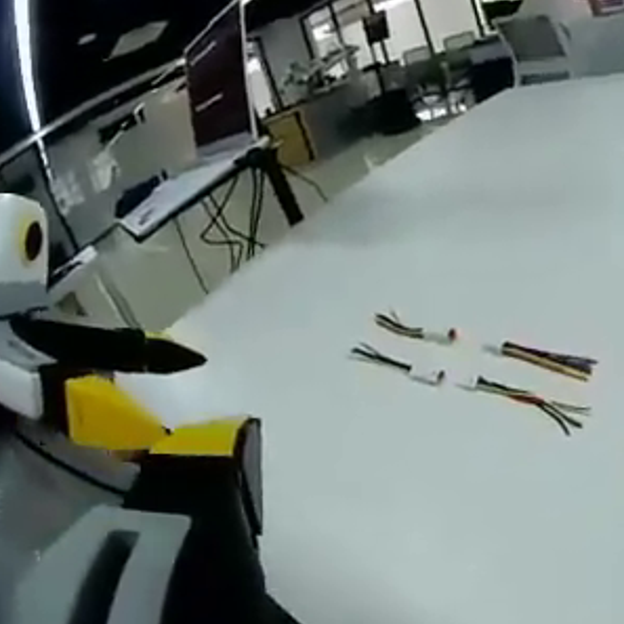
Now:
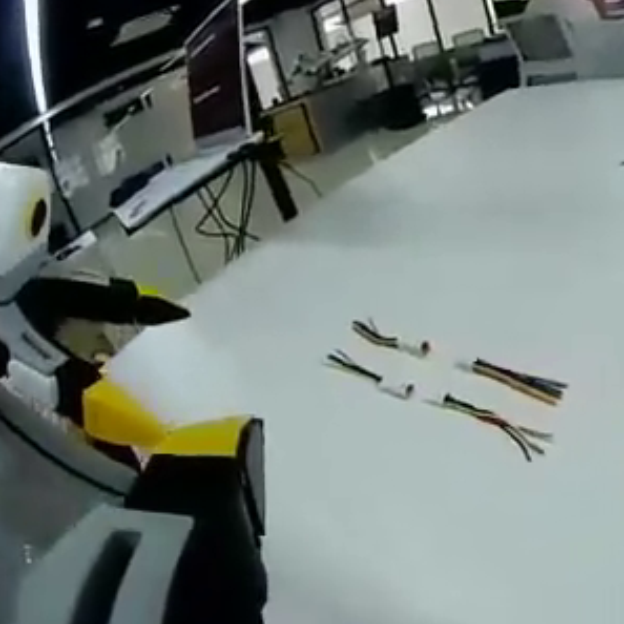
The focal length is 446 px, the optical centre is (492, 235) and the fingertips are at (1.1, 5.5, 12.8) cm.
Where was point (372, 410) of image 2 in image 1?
[402, 399]
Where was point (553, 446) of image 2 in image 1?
[591, 419]
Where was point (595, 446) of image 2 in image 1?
out of view
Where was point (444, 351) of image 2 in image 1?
[471, 337]
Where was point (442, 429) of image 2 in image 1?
[474, 412]
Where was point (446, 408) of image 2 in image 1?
[479, 391]
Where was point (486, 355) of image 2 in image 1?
[513, 338]
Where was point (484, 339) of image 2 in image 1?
[508, 323]
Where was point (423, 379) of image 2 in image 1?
[453, 365]
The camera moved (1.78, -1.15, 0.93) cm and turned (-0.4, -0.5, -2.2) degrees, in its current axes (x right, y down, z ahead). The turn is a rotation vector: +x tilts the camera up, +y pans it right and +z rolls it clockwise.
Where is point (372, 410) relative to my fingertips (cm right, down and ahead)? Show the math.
Match in image 1: (402, 399)
Lens distortion: too large to triangulate
Depth ≈ 28.3 cm
Right of the camera ≈ -8.2 cm
Down from the camera ≈ 12.1 cm
Offset = (right, down, depth) - fingertips = (-8.2, 12.1, 28.3) - (1.1, 5.5, 12.8) = (-9.3, 6.6, 15.5) cm
Between the fingers? no
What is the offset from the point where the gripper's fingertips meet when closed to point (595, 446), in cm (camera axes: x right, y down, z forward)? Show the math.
Match in image 1: out of view, so can't triangulate
Depth ≈ 22.1 cm
Right of the camera ≈ 5.7 cm
Down from the camera ≈ 11.6 cm
Offset = (right, down, depth) - fingertips = (5.7, 11.6, 22.1) - (1.1, 5.5, 12.8) = (4.6, 6.1, 9.3) cm
Between the fingers? no
